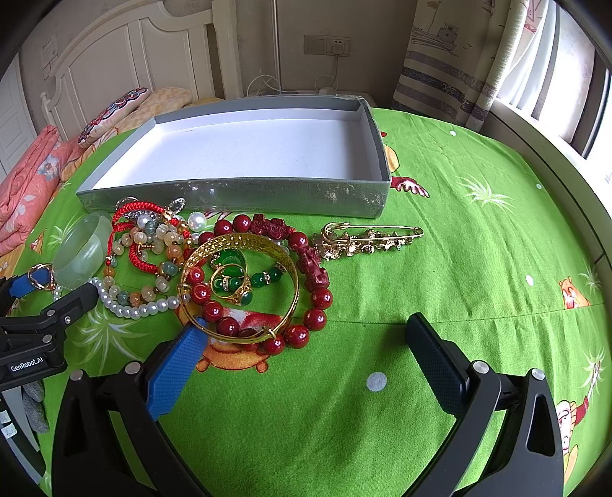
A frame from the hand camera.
i need the depth for pixel (376, 146)
I need it in m.
0.165 m
Tell me how far into the scene the green cartoon-print sheet at (478, 268) sits, measured from the camera. I need it in m.
0.128 m
Looking at this photo, what's the depth of the shallow grey cardboard box at (245, 193)? I need it in m.
0.145 m
Find the depth of the gold brooch pin at (367, 237). I need it in m.
0.139 m
how far past pixel (393, 328) is pixel (246, 65), depth-wise
I need it in m.
0.596 m
From the camera, how far is pixel (315, 310)? I need it in m.
0.109 m
